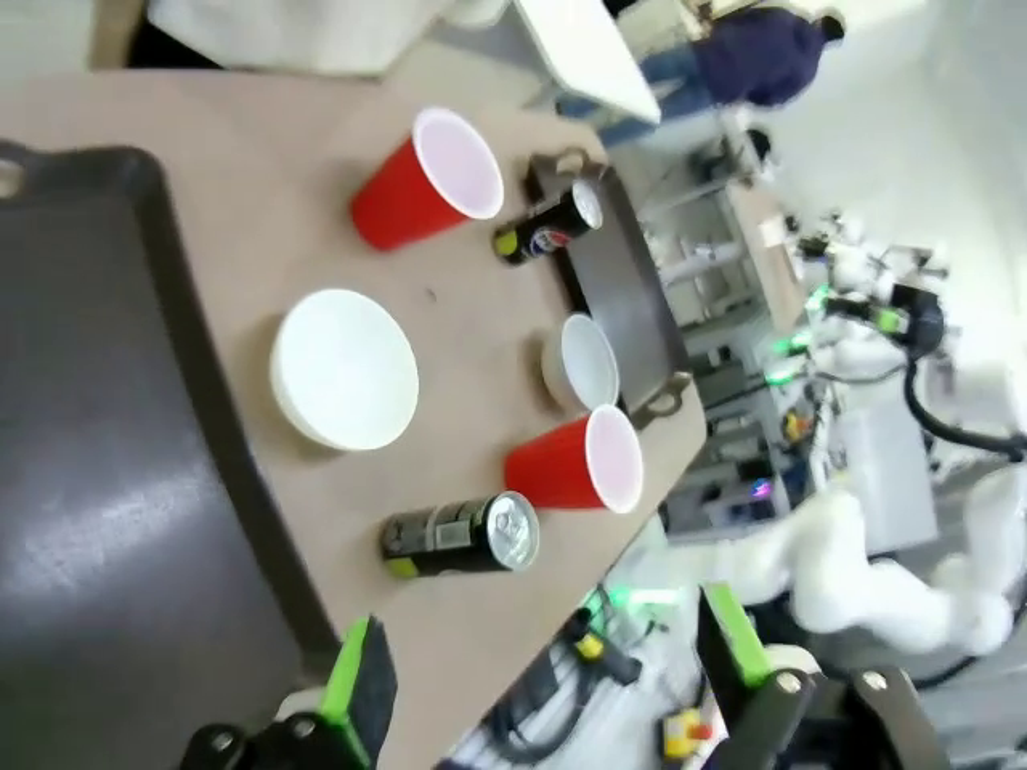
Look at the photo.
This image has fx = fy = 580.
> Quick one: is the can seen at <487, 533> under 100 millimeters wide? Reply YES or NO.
YES
